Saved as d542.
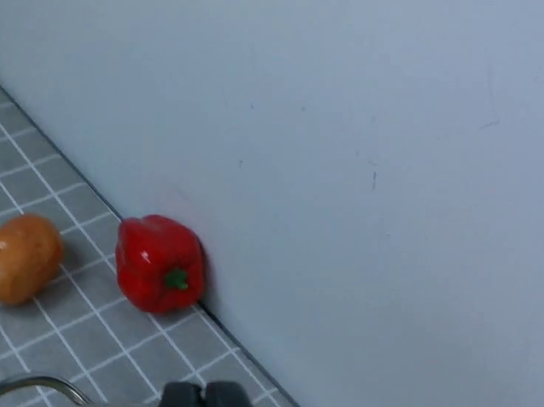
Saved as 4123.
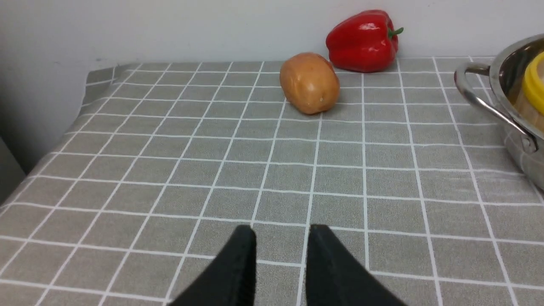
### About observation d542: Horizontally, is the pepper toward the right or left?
left

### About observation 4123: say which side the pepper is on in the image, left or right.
right

